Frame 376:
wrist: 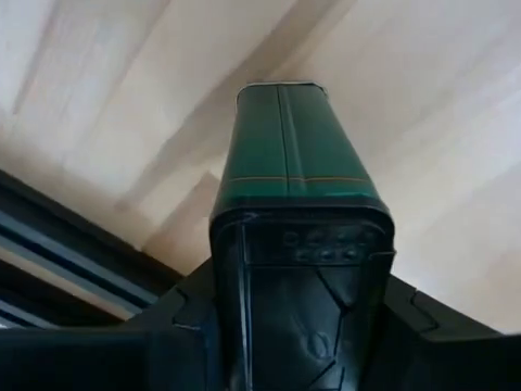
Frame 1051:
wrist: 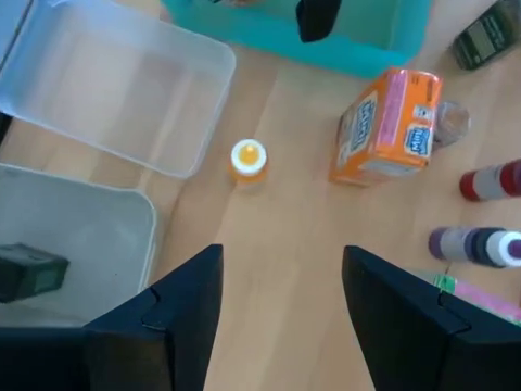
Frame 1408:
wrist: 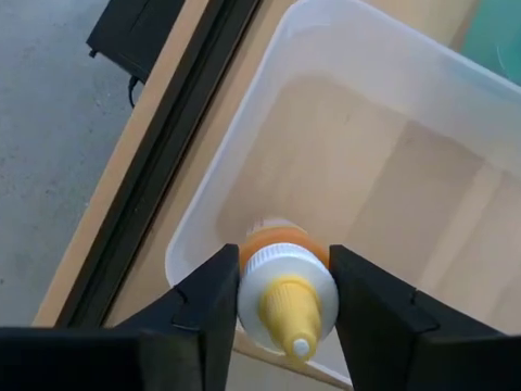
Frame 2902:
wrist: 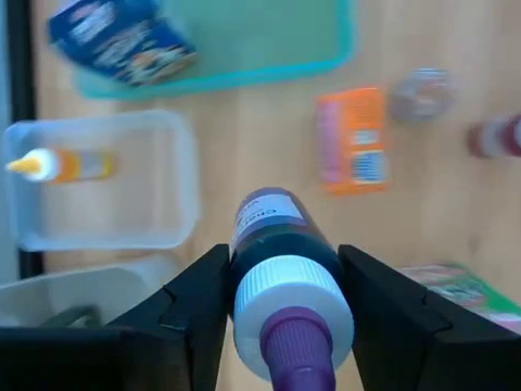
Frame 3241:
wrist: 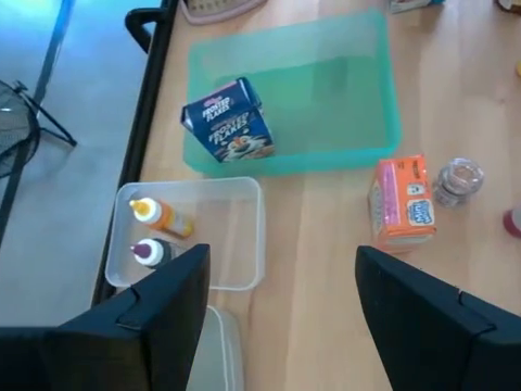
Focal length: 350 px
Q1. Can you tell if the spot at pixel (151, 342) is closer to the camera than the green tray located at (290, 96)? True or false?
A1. true

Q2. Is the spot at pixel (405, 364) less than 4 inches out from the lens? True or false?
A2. true

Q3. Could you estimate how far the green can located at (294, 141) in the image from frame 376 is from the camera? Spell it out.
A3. three inches

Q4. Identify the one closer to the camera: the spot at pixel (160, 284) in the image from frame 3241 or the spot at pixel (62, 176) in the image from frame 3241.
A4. the spot at pixel (160, 284) in the image from frame 3241

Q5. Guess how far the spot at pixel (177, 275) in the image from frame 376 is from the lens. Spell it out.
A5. seven inches

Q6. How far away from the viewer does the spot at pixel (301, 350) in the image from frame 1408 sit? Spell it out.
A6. three inches

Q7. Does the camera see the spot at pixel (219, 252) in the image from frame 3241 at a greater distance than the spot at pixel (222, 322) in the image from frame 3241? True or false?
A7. true

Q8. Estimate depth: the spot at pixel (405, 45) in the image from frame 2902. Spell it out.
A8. thirteen inches

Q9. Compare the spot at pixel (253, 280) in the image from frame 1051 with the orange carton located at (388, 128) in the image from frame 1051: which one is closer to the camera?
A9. the orange carton located at (388, 128) in the image from frame 1051

